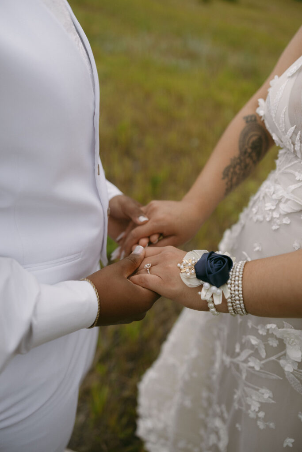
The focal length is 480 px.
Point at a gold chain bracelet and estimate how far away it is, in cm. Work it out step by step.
Pixel: (98, 302)
Edges: (89, 279), (96, 325)
Apparent size = √((96 - 89)² + (325 - 279)²) = 47 px
True size ≈ 5.7 cm
Depth = focal length · true size / apparent size = 480 · 5.7 / 47 = 58.2 cm
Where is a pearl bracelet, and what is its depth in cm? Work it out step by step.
Pixel: (236, 290)
Edges: (236, 314), (238, 262)
Apparent size = √((238 - 236)² + (314 - 262)²) = 52 px
True size ≈ 6.4 cm
Depth = focal length · true size / apparent size = 480 · 6.4 / 52 = 59.1 cm
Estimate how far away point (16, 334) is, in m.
0.498
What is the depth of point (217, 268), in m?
0.573
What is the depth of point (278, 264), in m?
0.564
